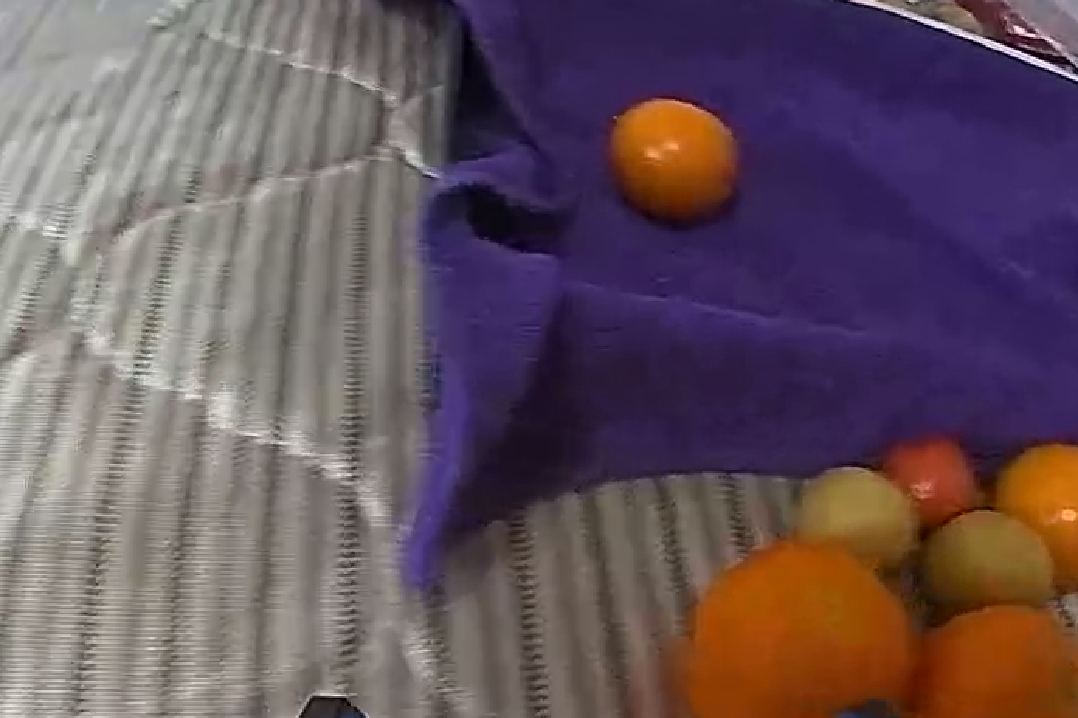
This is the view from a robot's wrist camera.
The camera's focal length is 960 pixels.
If you had to point to where the purple towel at (923, 253) is, would you point left or right of centre? Answer in JSON. -> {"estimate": "right"}
With x increasing rightward, is the step dx from the image centre to the purple towel at (923, 253) positive? Answer in JSON. -> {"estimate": "yes"}
